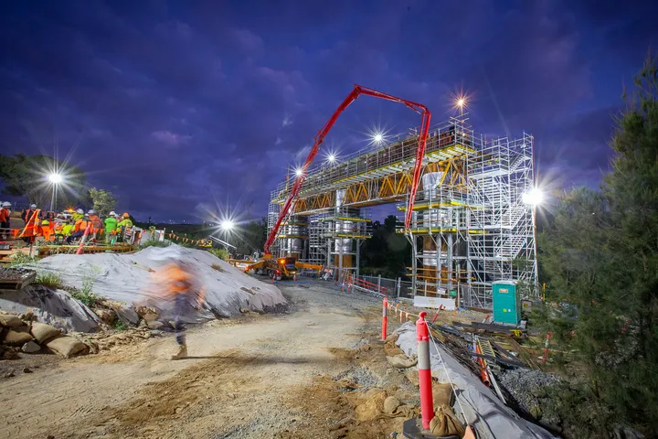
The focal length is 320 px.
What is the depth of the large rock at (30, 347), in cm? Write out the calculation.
Opposite edges: (20, 348), (40, 347)
Actual size ≈ 34.9 cm
Size in the image = √((40 − 20)² + (348 − 347)²) = 20 px
Depth = focal length × actual size / size in the image = 320 × 34.9 / 20 = 558.4 cm
